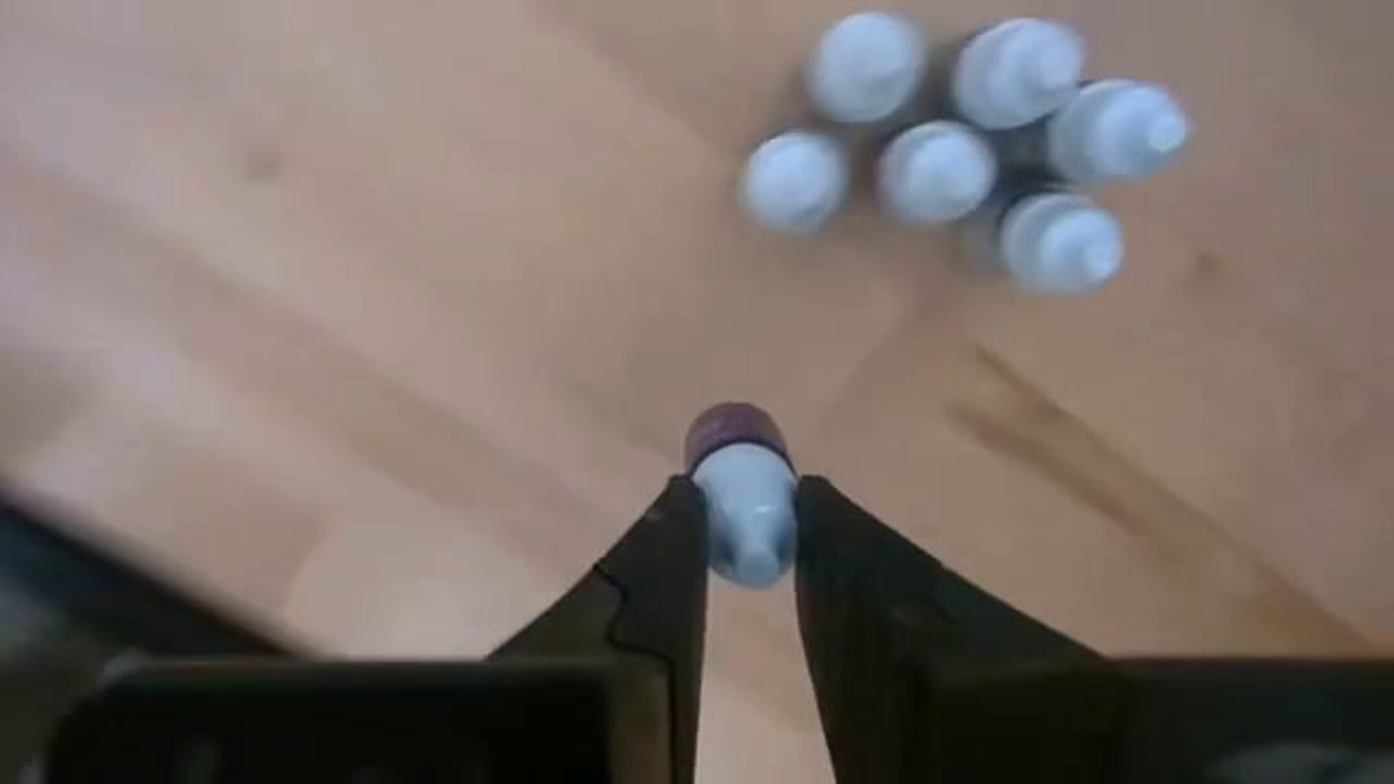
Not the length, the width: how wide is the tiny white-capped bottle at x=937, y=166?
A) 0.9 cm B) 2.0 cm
B

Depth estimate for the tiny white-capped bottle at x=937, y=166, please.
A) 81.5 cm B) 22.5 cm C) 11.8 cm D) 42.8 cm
C

